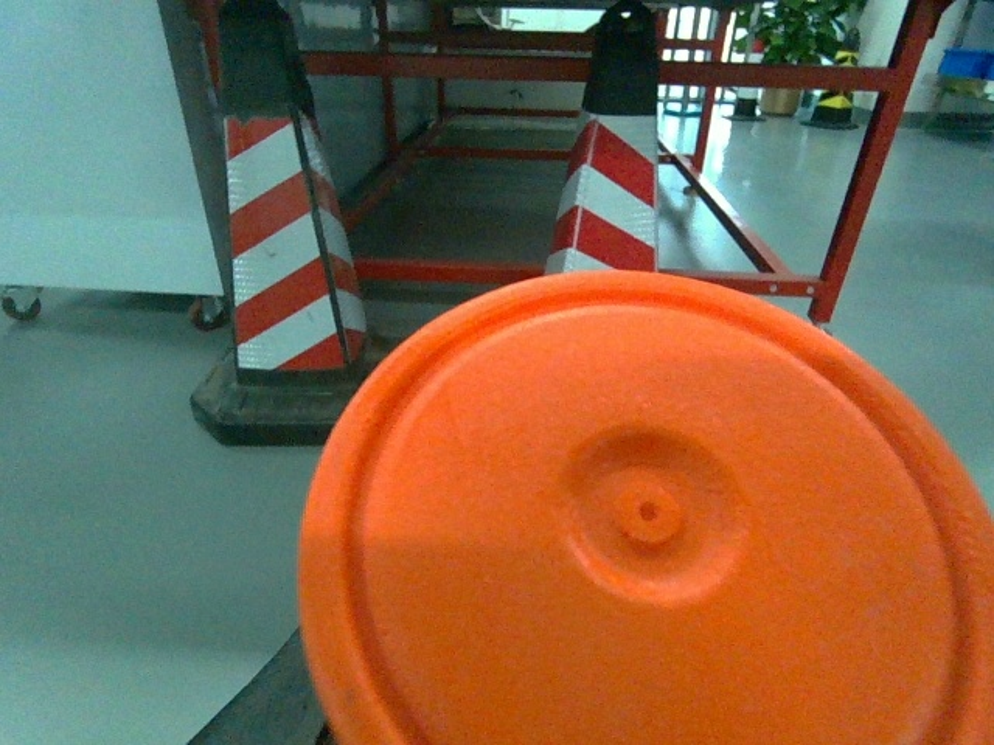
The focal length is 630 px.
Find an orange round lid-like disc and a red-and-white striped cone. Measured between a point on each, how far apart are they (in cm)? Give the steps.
Orange round lid-like disc: at (623, 508), depth ≈ 8.0 cm
Red-and-white striped cone: at (291, 373), depth ≈ 106.7 cm
Gap across the image ≈ 38.5 cm
Depth gap = 106.7 - 8.0 = 98.7 cm
Total distance = sqrt(gap across the image^2 + depth gap^2) = sqrt(38.5^2 + 98.7^2) = 105.9 cm
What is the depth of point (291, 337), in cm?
104.1
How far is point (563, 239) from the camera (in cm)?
103.5
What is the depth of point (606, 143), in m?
0.955
